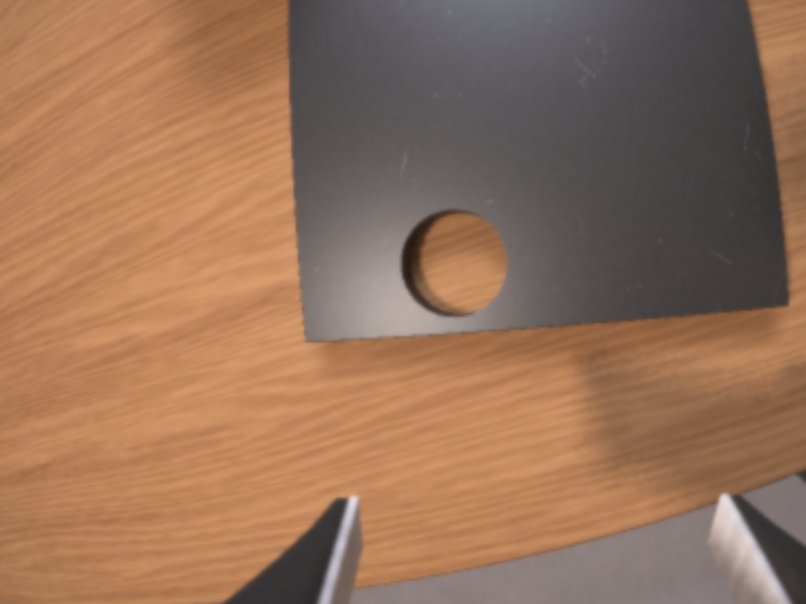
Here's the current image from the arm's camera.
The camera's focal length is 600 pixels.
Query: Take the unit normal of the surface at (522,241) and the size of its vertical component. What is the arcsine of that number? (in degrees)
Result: 90
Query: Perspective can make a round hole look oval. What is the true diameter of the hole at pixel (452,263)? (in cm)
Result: 4
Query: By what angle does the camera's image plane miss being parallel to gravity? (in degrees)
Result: 75
